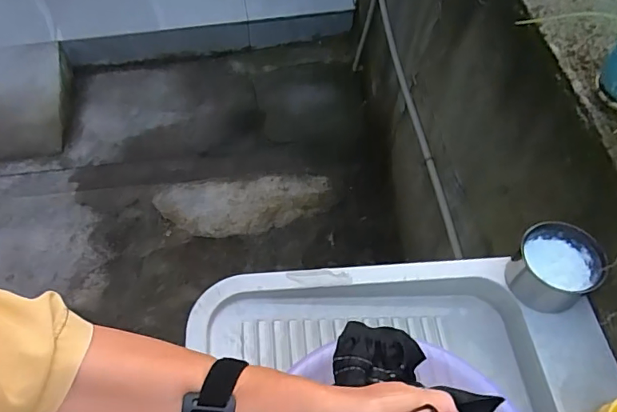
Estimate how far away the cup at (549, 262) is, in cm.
68.2
